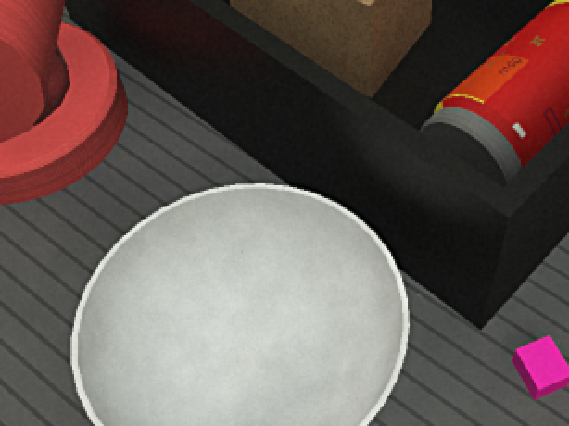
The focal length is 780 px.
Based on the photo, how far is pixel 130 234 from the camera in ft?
1.450

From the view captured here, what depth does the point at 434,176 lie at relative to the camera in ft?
1.240

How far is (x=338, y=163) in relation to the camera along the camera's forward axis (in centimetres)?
44.8

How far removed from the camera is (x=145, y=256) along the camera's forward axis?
45.3cm

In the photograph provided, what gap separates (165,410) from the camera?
43.1cm

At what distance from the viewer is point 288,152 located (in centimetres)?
49.0

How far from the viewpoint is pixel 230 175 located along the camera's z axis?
534 mm

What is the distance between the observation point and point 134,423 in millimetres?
411

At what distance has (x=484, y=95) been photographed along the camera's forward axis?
1.465ft
